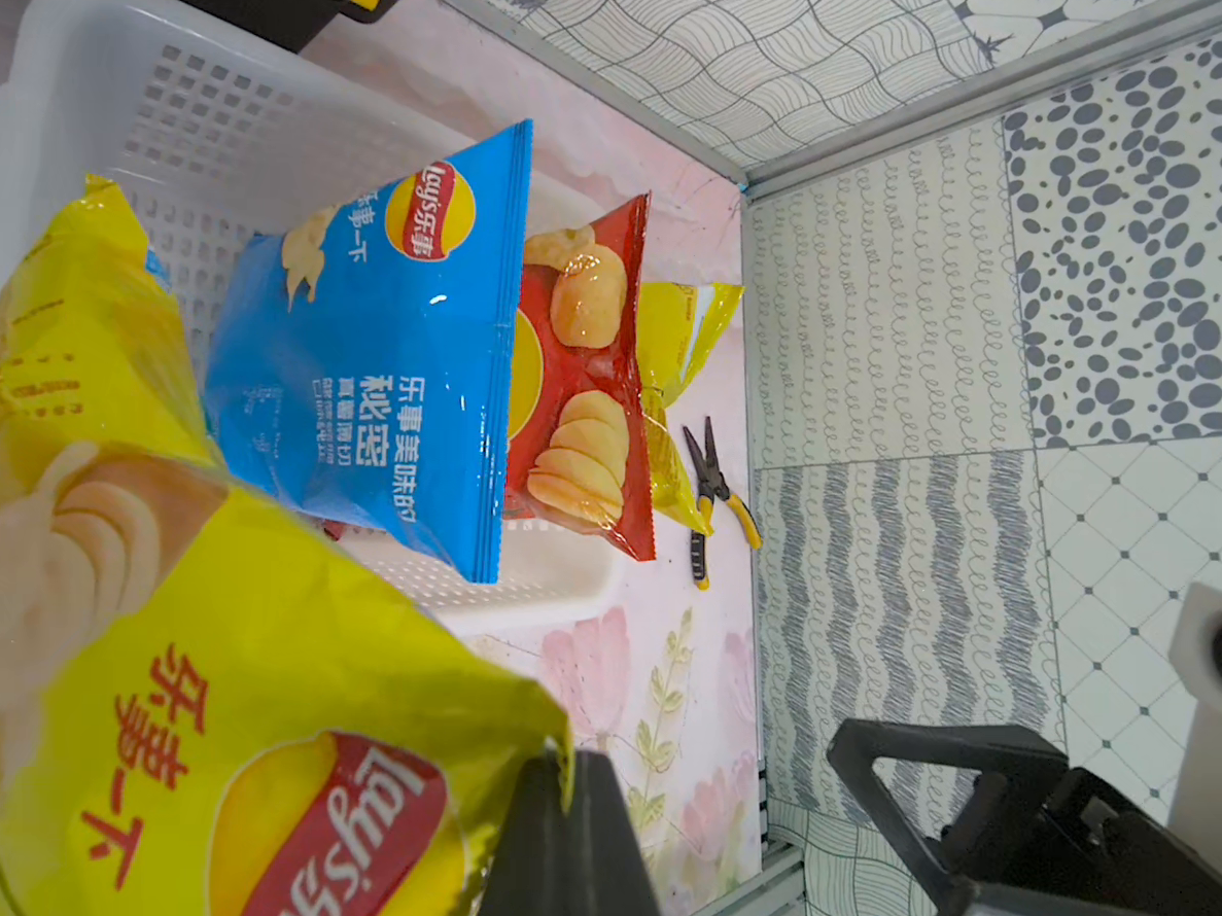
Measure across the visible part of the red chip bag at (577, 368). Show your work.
Actual size: about 14.1 cm
Opposite edges: (575, 229), (580, 531)
Size in the image = sqrt((580 - 575)^2 + (531 - 229)^2) = 302 px
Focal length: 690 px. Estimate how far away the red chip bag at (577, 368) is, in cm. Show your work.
Depth = focal length * actual size / size in the image = 690 * 14.1 / 302 = 32.2 cm
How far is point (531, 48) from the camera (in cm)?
60.6
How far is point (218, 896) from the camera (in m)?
0.104
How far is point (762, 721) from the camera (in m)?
0.774
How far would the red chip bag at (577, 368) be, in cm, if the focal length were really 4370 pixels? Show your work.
Depth = focal length * actual size / size in the image = 4370 * 14.1 / 302 = 204.0 cm
